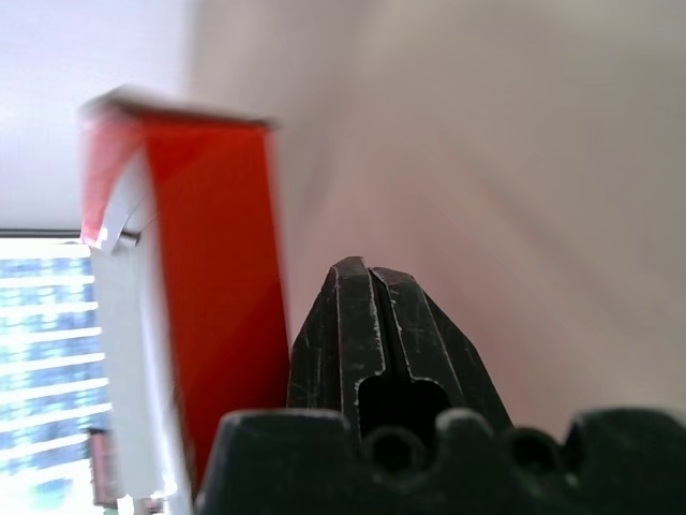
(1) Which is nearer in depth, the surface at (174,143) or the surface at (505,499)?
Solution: the surface at (505,499)
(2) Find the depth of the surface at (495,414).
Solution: 2.5 in
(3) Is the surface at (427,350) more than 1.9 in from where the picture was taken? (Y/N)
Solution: Y
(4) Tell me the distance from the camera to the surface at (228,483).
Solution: 1.9 in
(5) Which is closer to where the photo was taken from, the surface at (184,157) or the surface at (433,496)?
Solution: the surface at (433,496)
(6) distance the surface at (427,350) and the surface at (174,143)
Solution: 2.7 in
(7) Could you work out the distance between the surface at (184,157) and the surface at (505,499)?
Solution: 3.3 in
